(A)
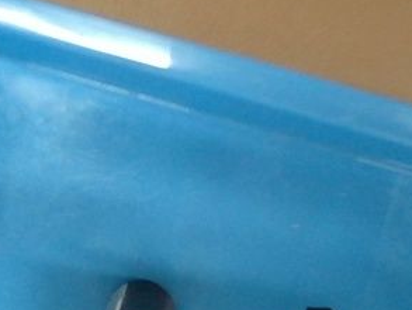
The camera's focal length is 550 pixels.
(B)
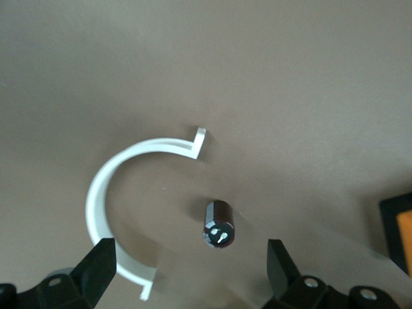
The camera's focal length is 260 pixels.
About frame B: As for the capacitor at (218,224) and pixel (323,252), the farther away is pixel (323,252).
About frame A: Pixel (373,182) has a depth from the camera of 9.0 inches.
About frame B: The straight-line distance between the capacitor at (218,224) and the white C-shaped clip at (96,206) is 5.0 inches.
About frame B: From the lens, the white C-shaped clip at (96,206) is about 10.3 inches away.
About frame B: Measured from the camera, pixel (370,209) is 10.5 inches away.
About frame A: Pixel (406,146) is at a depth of 7.7 inches.
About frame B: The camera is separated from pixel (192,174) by 10.6 inches.
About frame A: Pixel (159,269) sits 9.0 inches from the camera.
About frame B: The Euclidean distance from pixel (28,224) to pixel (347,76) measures 14.7 inches.
